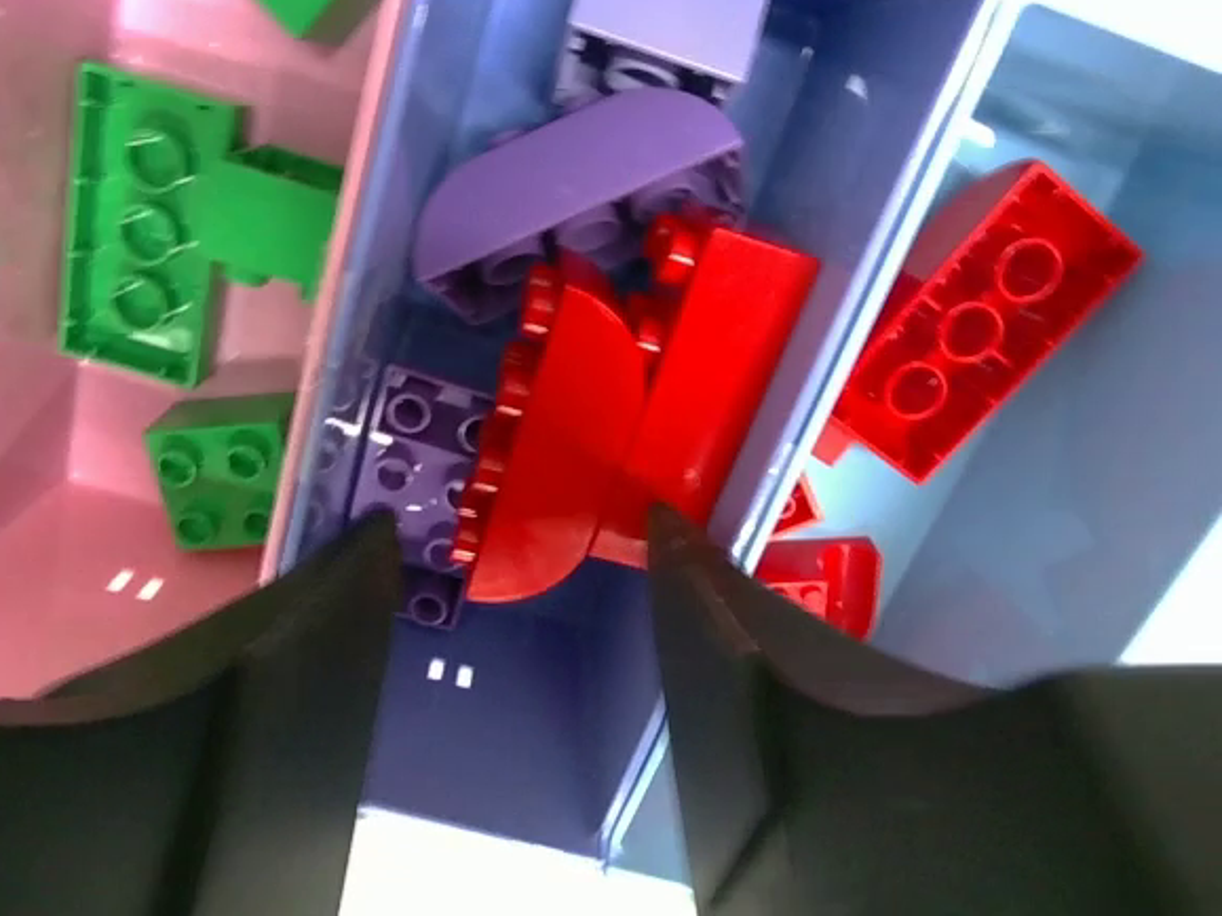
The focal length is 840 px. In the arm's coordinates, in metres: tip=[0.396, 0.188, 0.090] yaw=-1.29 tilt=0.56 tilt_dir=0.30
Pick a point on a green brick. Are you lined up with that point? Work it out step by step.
Green brick: pixel (216, 450)
Spot straight below the gripper: (522, 513)
Offset right in the picture ≈ -0.072 m
Offset up in the picture ≈ -0.001 m
Picture right, in the arm's axes = (cos(yaw), sin(yaw)) = (cos(-1.29), sin(-1.29)) = (0.277, -0.961)
Picture up, in the arm's axes = (-sin(yaw), cos(yaw)) = (0.961, 0.277)
Move = offset right × picture right + offset up × picture up = -0.072 × (0.277, -0.961) + (-0.001) × (0.961, 0.277) = (-0.021, 0.069) m
New position = tip + move = (0.396, 0.188) + (-0.021, 0.069) = (0.375, 0.257) m
Length of the move = √((-0.021)² + 0.069²) = 0.072 m
Lined up (within 0.02 m)? 0.072 ≥ 0.02, so no
